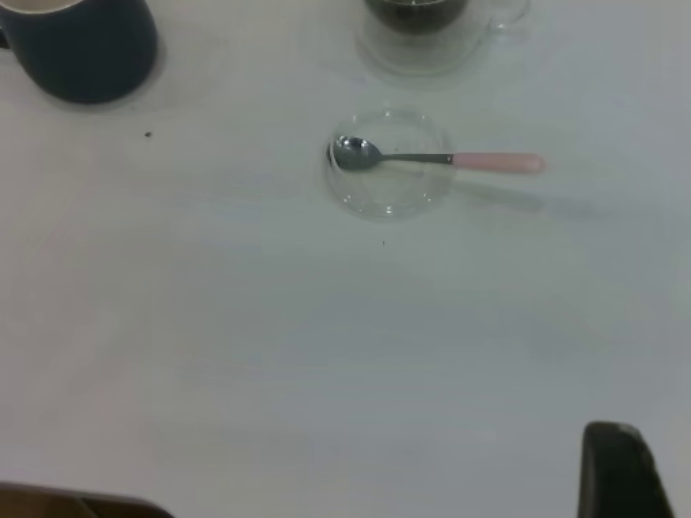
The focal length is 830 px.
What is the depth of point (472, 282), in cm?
51.4
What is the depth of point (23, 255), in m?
0.527
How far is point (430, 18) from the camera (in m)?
0.550
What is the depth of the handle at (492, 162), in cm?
55.6
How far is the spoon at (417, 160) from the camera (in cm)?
55.3
